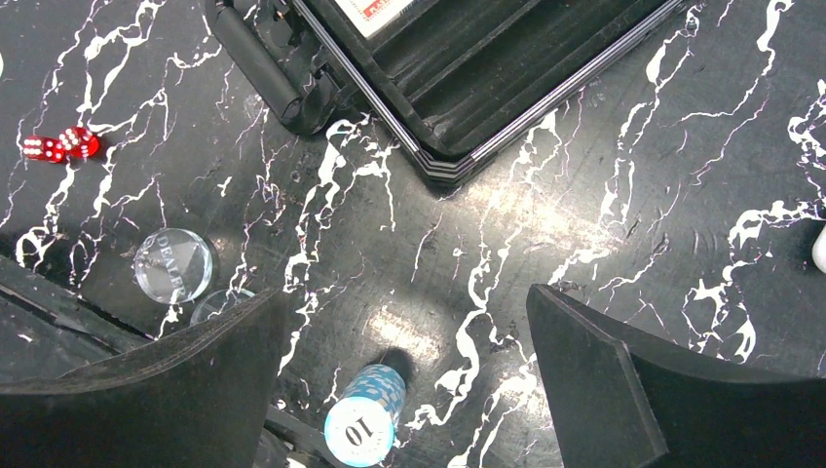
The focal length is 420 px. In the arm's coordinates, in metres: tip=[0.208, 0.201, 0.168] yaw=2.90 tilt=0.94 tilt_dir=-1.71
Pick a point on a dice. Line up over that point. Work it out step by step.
Dice: pixel (44, 148)
Going straight down, the gripper lands at: (437, 278)
Gap right in the image ~ -0.301 m
Gap up in the image ~ 0.099 m
Image right, in the arm's axes = (cos(yaw), sin(yaw)) = (cos(2.90), sin(2.90)) = (-0.971, 0.239)
Image up, in the arm's axes = (-sin(yaw), cos(yaw)) = (-0.239, -0.971)
Move = gap right * image right + gap up * image up = -0.301 * (-0.971, 0.239) + 0.099 * (-0.239, -0.971) = (0.269, -0.168) m
Target = tip + move = (0.208, 0.201) + (0.269, -0.168) = (0.477, 0.033) m
Length of the move = sqrt(0.269**2 + (-0.168)**2) = 0.317 m
Lined up already (within 0.02 m)? 0.317 >= 0.02, so no
